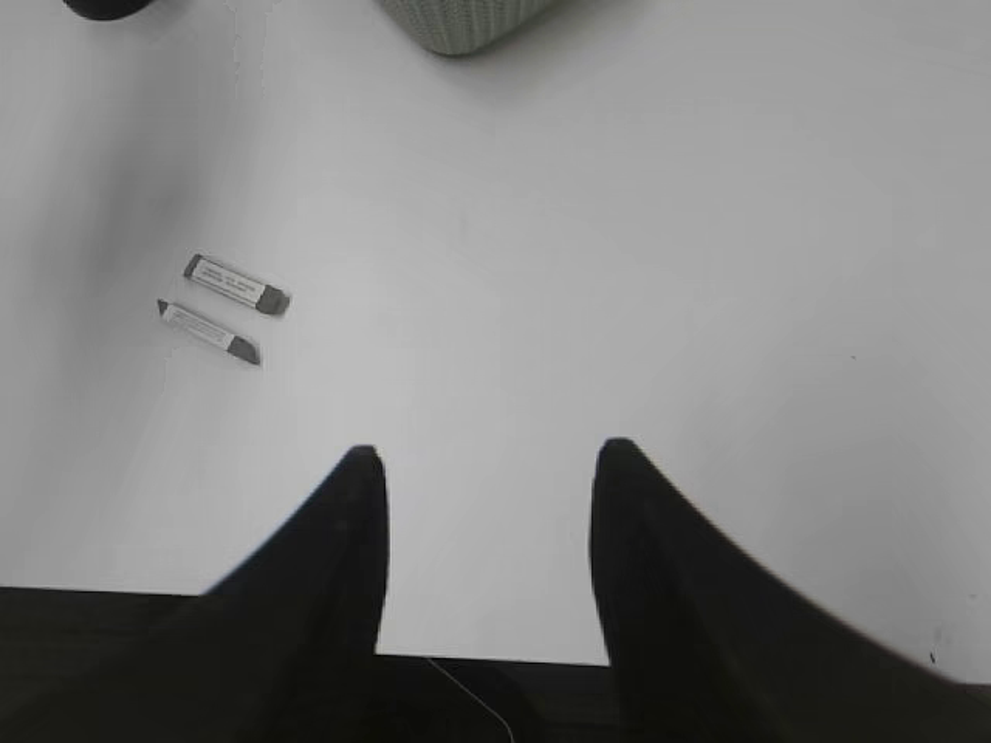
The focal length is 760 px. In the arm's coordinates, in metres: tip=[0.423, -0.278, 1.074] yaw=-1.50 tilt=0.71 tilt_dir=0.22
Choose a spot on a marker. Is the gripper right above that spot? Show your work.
Marker: pixel (177, 316)
Going straight down, the gripper lands at: (549, 539)
Gap right in the image ≈ -0.207 m
Gap up in the image ≈ 0.124 m
Image right, in the arm's axes = (cos(yaw), sin(yaw)) = (cos(-1.50), sin(-1.50)) = (0.071, -0.997)
Image up, in the arm's axes = (-sin(yaw), cos(yaw)) = (0.997, 0.071)
Move = gap right × image right + gap up × image up = -0.207 × (0.071, -0.997) + 0.124 × (0.997, 0.071) = (0.109, 0.215) m
Target = tip + move = (0.423, -0.278) + (0.109, 0.215) = (0.532, -0.063) m
Distance to move = √(0.109² + 0.215²) = 0.241 m
Lined up (within 0.02 m)? 0.241 ≥ 0.02, so no
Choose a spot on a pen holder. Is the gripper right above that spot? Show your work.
Pen holder: pixel (449, 27)
Going straight down, the gripper lands at: (549, 539)
Gap right in the image ≈ -0.047 m
Gap up in the image ≈ 0.280 m
Image right, in the arm's axes = (cos(yaw), sin(yaw)) = (cos(-1.50), sin(-1.50)) = (0.071, -0.997)
Image up, in the arm's axes = (-sin(yaw), cos(yaw)) = (0.997, 0.071)
Move = gap right × image right + gap up × image up = -0.047 × (0.071, -0.997) + 0.280 × (0.997, 0.071) = (0.276, 0.067) m
Target = tip + move = (0.423, -0.278) + (0.276, 0.067) = (0.699, -0.211) m
Distance to move = √(0.276² + 0.067²) = 0.284 m
Lined up (within 0.02 m)? 0.284 ≥ 0.02, so no
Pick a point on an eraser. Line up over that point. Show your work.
Eraser: pixel (205, 270)
Going straight down, the gripper lands at: (549, 539)
Gap right in the image ≈ -0.196 m
Gap up in the image ≈ 0.153 m
Image right, in the arm's axes = (cos(yaw), sin(yaw)) = (cos(-1.50), sin(-1.50)) = (0.071, -0.997)
Image up, in the arm's axes = (-sin(yaw), cos(yaw)) = (0.997, 0.071)
Move = gap right × image right + gap up × image up = -0.196 × (0.071, -0.997) + 0.153 × (0.997, 0.071) = (0.139, 0.206) m
Target = tip + move = (0.423, -0.278) + (0.139, 0.206) = (0.562, -0.072) m
Distance to move = √(0.139² + 0.206²) = 0.249 m
Already lined up (within 0.02 m)? 0.249 ≥ 0.02, so no
